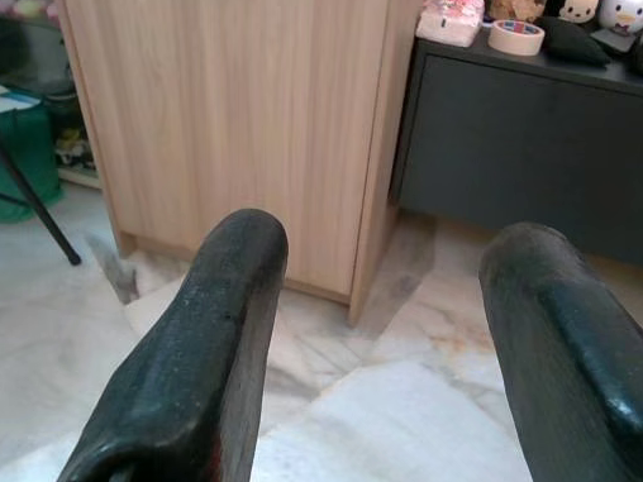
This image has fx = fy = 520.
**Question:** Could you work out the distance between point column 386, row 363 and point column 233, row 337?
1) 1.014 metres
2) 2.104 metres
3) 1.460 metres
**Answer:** 1

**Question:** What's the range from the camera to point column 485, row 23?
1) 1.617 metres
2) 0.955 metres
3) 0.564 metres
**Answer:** 2

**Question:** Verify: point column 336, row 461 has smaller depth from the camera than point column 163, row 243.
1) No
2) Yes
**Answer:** 2

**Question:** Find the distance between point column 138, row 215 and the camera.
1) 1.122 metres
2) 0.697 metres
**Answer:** 1

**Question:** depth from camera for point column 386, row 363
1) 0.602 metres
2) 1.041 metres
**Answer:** 2

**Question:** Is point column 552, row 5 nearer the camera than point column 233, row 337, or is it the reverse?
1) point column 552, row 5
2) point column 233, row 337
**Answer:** 2

